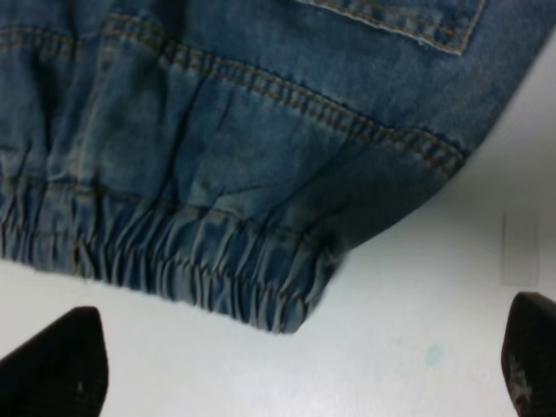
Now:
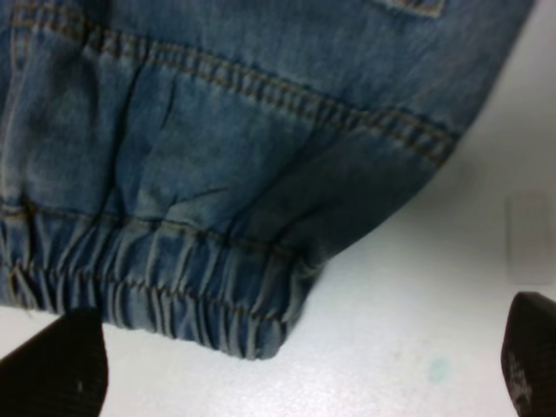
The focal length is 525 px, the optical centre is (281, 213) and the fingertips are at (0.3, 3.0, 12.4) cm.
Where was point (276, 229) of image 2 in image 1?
[308, 222]
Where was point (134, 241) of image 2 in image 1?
[184, 226]
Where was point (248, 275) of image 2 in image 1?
[279, 260]
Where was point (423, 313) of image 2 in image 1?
[425, 305]
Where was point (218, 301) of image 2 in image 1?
[251, 281]
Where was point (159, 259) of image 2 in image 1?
[204, 242]
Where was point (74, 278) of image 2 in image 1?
[129, 254]
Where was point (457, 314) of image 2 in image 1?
[455, 308]
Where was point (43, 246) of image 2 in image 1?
[106, 224]
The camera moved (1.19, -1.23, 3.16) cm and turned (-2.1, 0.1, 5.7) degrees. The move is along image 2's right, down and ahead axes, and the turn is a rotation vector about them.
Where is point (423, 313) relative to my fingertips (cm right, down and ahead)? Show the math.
In image 1: (425, 305)
Lens distortion: small
Without the rotation = (425, 305) rotated by (2.1, -0.1, -5.7) degrees = (431, 271)
Parallax in y = 271 - 313 = -42 px
Pixels from centre = 271 - 213 = 58 px
Depth = (focal length * move down - pixels from centre * move ahead) / parallax = (525 * (-1.23) - 58 * 3.16) / (-42) = (-645.75 - 183.28) / (-42) = -829.03 / (-42) = 19.7 cm
Right of the camera = (x - centre x) * depth / focal length = (423 - 281) * 19.7 / 525 = 5.3 cm
Down from the camera = (y - centre y) * depth / focal length = (313 - 213) * 19.7 / 525 = 3.8 cm
From the fingertips = (right, down, depth) - fingertips = (5.3, 3.8, 19.7) - (0.3, 3.0, 12.4) = (5.0, 0.8, 7.3) cm
Between the fingers? no
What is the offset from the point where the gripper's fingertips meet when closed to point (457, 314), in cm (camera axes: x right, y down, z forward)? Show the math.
In image 1: (455, 308)
Lens distortion: small
Without the rotation = (455, 308) rotated by (2.1, -0.1, -5.7) degrees = (461, 271)
Parallax in y = 271 - 314 = -43 px
Pixels from centre = 271 - 213 = 58 px
Depth = (focal length * move down - pixels from centre * move ahead) / parallax = (525 * (-1.23) - 58 * 3.16) / (-43) = (-645.75 - 183.28) / (-43) = -829.03 / (-43) = 19.3 cm
Right of the camera = (x - centre x) * depth / focal length = (457 - 281) * 19.3 / 525 = 6.5 cm
Down from the camera = (y - centre y) * depth / focal length = (314 - 213) * 19.3 / 525 = 3.7 cm
From the fingertips = (right, down, depth) - fingertips = (6.5, 3.7, 19.3) - (0.3, 3.0, 12.4) = (6.2, 0.7, 6.9) cm
Between the fingers? no
